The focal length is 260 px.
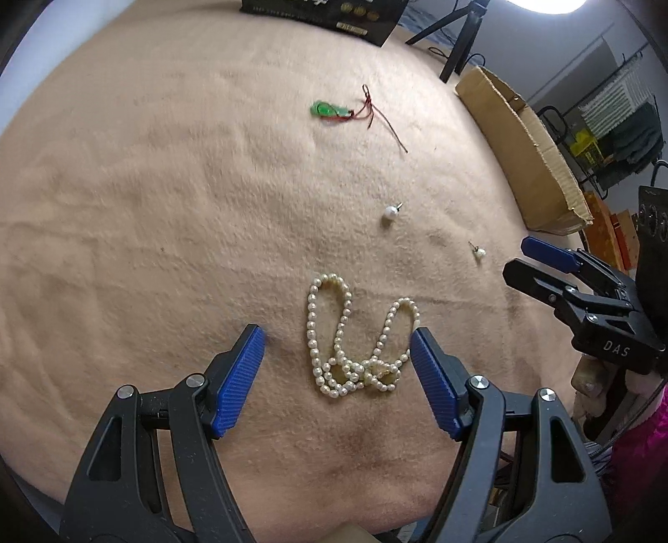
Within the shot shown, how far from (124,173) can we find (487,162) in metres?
0.344

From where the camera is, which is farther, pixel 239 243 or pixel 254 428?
pixel 239 243

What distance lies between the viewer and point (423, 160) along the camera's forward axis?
0.198m

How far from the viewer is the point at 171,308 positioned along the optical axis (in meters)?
0.105

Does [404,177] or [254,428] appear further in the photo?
[404,177]

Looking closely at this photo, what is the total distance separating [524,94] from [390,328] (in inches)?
87.50

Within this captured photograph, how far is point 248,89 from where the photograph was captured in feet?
0.536

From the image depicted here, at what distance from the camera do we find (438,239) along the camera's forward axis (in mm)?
174

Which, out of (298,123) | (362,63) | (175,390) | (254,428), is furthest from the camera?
(362,63)

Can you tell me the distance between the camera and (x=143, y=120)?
4.90 inches

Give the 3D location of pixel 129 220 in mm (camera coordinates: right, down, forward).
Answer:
(-113, -24, 107)

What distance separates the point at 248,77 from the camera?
168 millimetres

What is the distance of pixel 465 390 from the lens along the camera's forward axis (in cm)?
6.7

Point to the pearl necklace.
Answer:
[339,346]

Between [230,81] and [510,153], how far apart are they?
311 mm

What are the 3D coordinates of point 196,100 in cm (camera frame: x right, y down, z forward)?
(-10.4, -12.3, 14.4)

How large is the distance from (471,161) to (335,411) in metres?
0.261

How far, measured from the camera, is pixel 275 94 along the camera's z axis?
17.0 cm
